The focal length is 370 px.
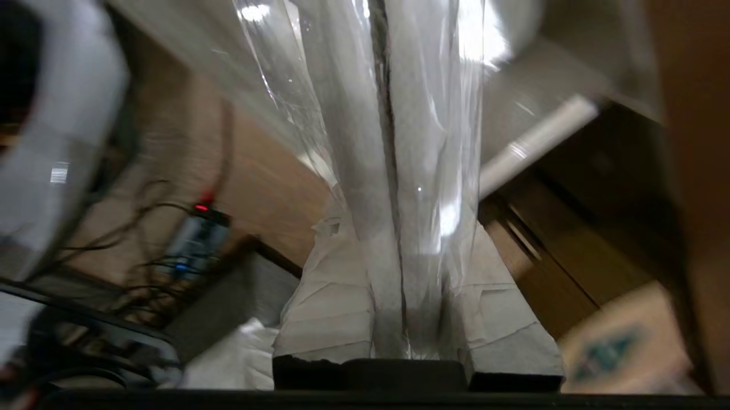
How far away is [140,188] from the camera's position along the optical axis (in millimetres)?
851

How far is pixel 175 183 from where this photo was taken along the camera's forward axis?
0.87 meters

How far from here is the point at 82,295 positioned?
0.97m

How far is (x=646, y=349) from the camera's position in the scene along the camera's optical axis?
539mm

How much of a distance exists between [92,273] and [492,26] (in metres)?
1.08

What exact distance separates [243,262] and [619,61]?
0.88m

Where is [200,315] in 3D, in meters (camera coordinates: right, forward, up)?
(-0.441, 0.962, -0.283)

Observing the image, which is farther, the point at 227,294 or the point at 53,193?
the point at 227,294

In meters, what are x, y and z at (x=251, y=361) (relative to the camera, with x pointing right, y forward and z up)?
(-0.234, 0.731, -0.307)

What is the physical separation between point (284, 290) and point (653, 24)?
32.99 inches

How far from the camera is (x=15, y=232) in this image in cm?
58.7

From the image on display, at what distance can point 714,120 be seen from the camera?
25.0 centimetres

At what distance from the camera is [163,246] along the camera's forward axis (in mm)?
951

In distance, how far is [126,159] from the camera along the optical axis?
2.054 ft

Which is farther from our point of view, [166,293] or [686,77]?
[166,293]

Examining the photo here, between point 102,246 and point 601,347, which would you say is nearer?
point 601,347

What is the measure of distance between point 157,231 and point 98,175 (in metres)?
0.35

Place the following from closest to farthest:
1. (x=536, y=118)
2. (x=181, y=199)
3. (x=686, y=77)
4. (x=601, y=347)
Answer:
(x=686, y=77) < (x=536, y=118) < (x=601, y=347) < (x=181, y=199)

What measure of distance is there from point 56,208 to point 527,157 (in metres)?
0.70

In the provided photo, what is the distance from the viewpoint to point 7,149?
0.53m

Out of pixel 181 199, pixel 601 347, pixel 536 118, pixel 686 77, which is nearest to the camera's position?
pixel 686 77

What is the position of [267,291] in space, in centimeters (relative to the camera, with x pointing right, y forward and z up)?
(-24.3, 88.1, -20.1)

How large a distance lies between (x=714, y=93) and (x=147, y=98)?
33.87 inches
